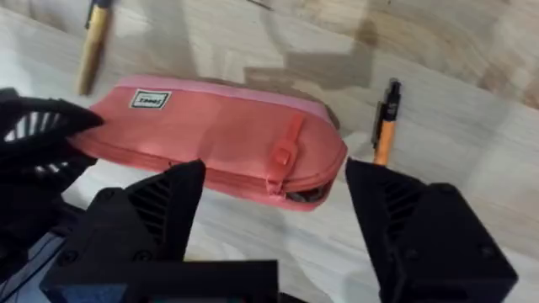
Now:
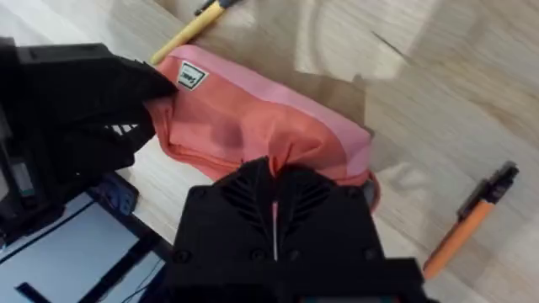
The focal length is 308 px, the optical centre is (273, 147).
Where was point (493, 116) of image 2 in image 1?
[362, 40]
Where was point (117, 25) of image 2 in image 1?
[28, 60]
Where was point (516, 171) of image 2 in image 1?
[399, 84]
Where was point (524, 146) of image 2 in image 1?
[397, 60]
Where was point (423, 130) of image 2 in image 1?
[314, 73]
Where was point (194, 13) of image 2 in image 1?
[85, 27]
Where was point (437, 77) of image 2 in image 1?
[305, 20]
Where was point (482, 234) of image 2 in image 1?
[401, 153]
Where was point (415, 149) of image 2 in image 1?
[315, 92]
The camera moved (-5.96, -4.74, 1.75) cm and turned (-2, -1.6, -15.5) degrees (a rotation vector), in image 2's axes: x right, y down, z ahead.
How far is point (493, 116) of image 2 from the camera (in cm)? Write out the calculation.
In image 1: (362, 40)
Lens distortion: small
Without the rotation = (362, 40) rotated by (2, 1.6, 15.5) degrees = (400, 56)
Parallax in x = 400 − 493 = -93 px
Pixels from centre = 400 − 273 = 127 px
Depth = (focal length × move right − pixels from centre × move ahead) ÷ parallax = (308 × (-5.96) − 127 × 1.75) ÷ (-93) = (-1835.68 − 222.25) ÷ (-93) = -2057.93 ÷ (-93) = 22.1 cm
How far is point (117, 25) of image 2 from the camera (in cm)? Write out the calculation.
In image 1: (28, 60)
Lens distortion: small
Without the rotation = (28, 60) rotated by (2, 1.6, 15.5) degrees = (71, -11)
Parallax in x = 71 − 117 = -46 px
Pixels from centre = 71 − 273 = -202 px
Depth = (focal length × move right − pixels from centre × move ahead) ÷ parallax = (308 × (-5.96) − (-202) × 1.75) ÷ (-46) = (-1835.68 − (-353.5)) ÷ (-46) = -1482.18 ÷ (-46) = 32.2 cm
